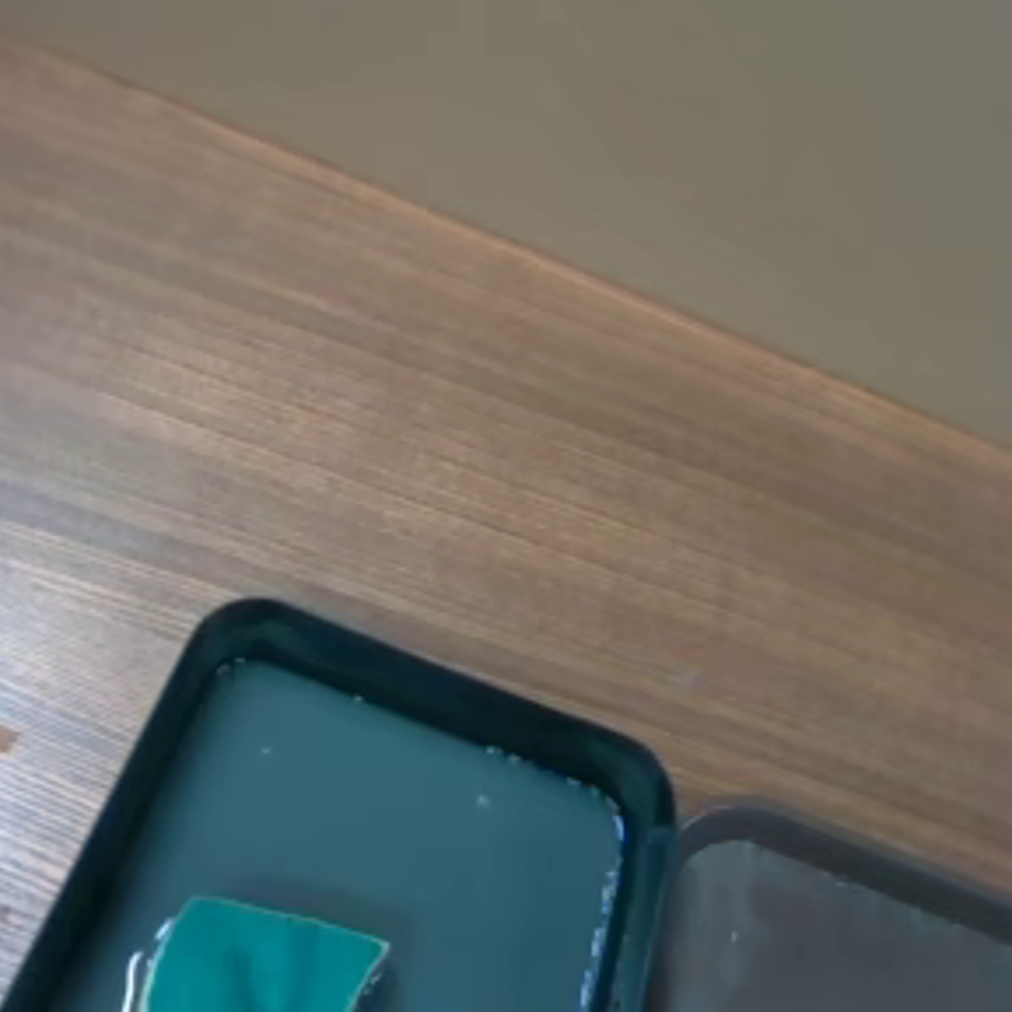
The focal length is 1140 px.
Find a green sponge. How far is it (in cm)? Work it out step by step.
Pixel: (246, 957)
Opposite edges: (159, 954), (383, 954)
Size in pixels = 383 - 159 = 224 px
Real size ≈ 6.9 cm
Depth = focal length · real size / size in pixels = 1140 · 6.9 / 224 = 35.1 cm
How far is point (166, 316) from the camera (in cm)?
53.8
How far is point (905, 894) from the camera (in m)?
0.451
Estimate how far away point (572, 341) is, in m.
0.596
